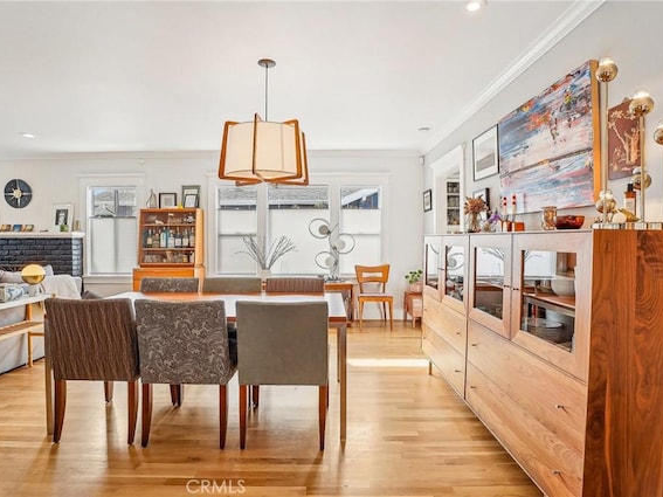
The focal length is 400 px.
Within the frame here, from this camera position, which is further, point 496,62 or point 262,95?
point 262,95

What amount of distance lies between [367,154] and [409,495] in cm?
478

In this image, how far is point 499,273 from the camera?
222cm

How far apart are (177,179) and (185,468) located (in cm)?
475

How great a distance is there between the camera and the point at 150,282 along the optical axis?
349 cm

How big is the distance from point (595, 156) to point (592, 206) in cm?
28

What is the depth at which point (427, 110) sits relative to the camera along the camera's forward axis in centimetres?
406

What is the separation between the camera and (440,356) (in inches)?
126

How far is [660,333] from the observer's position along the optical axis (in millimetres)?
1448

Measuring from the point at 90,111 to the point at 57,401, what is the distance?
2.95 m

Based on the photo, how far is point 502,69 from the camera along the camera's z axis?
3.05 meters

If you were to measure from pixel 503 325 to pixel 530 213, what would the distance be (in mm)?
1109

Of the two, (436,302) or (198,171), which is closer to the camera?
(436,302)

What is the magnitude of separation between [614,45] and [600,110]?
31 cm

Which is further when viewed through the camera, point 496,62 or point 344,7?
point 496,62

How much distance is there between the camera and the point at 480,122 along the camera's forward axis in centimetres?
377

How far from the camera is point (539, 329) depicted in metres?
1.83

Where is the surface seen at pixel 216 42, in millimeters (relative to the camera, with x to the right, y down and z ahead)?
(-743, -1334, 2624)

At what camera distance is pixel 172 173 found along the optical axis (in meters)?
6.07

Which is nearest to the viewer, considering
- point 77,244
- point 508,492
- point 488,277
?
point 508,492

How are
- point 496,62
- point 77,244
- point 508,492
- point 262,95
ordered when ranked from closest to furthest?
point 508,492 → point 496,62 → point 262,95 → point 77,244

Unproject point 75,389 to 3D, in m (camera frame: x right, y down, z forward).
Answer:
(-2.03, 1.12, 3.21)

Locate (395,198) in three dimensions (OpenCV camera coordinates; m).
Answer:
(0.95, -0.74, 5.98)
